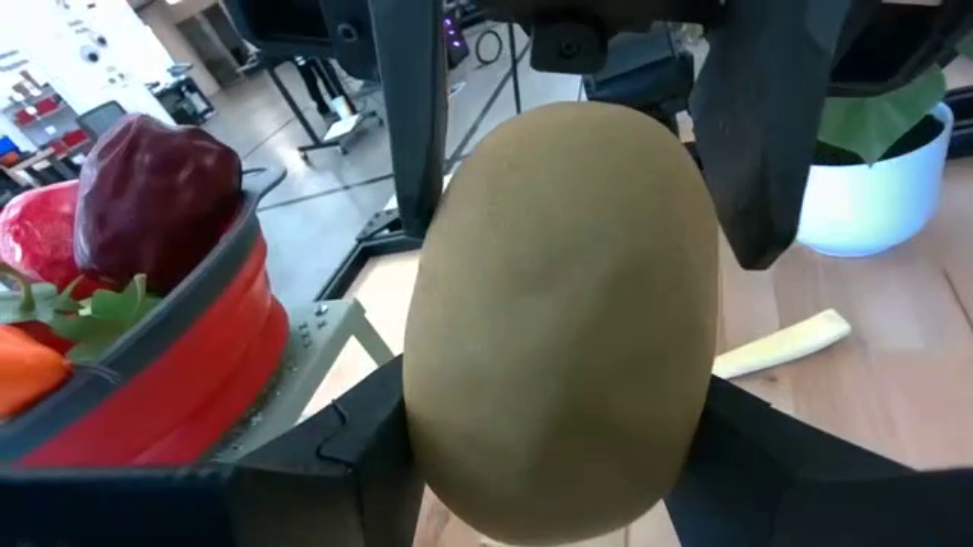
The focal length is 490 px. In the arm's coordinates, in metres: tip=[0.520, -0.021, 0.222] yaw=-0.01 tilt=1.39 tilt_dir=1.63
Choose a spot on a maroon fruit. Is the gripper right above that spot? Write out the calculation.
Maroon fruit: at (152, 192)
Going straight down, the gripper lands at: (536, 363)
Offset right in the image ≈ -0.153 m
Offset up in the image ≈ 0.118 m
Image right, in the arm's axes = (cos(yaw), sin(yaw)) = (cos(-0.01), sin(-0.01)) = (1.000, -0.010)
Image up, in the arm's axes = (-sin(yaw), cos(yaw)) = (0.010, 1.000)
Move = offset right * image right + offset up * image up = -0.153 * (1.000, -0.010) + 0.118 * (0.010, 1.000) = (-0.152, 0.120) m
Target = tip + move = (0.520, -0.021) + (-0.152, 0.120) = (0.368, 0.099) m
Length of the move = sqrt((-0.152)^2 + 0.120^2) = 0.194 m
Lined up (within 0.02 m)? 0.194 >= 0.02, so no
